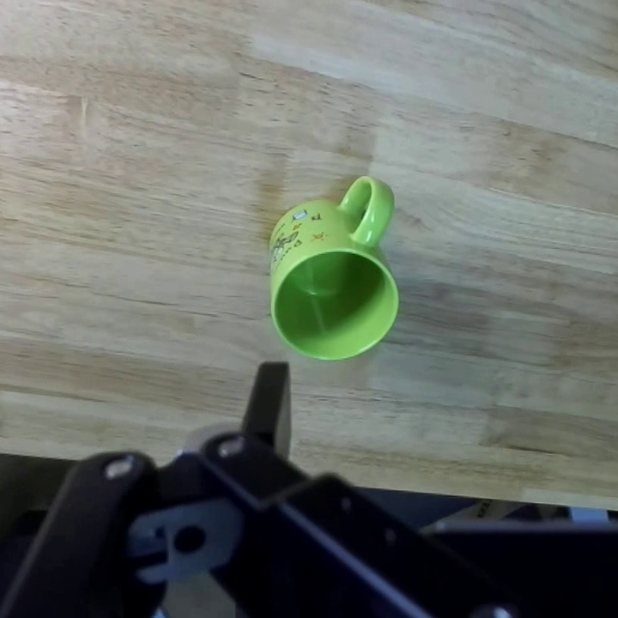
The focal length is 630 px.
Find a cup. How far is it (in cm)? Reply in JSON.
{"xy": [335, 300], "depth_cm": 50.4}
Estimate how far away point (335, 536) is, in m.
0.085
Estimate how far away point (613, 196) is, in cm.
51.1
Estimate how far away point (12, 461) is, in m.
1.414
